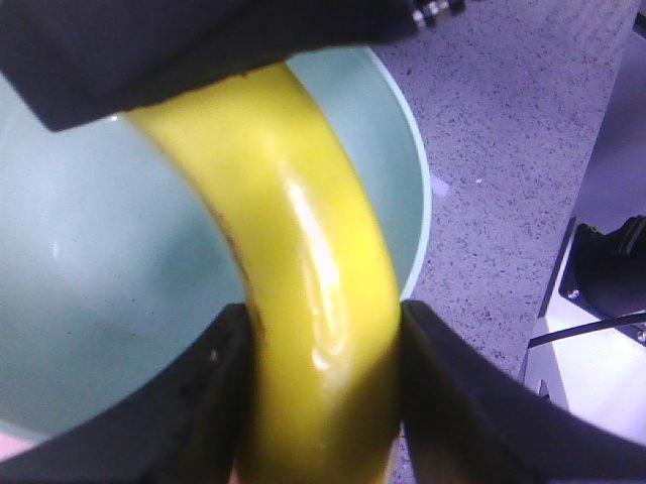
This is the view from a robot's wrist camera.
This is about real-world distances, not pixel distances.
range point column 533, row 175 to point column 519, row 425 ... 32.0 centimeters
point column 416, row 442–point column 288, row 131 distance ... 6.5 centimeters
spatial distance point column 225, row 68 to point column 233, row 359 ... 5.0 centimeters
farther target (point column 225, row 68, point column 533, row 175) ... Point column 533, row 175
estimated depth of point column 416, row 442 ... 9.9 centimeters
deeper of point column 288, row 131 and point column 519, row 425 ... Point column 288, row 131
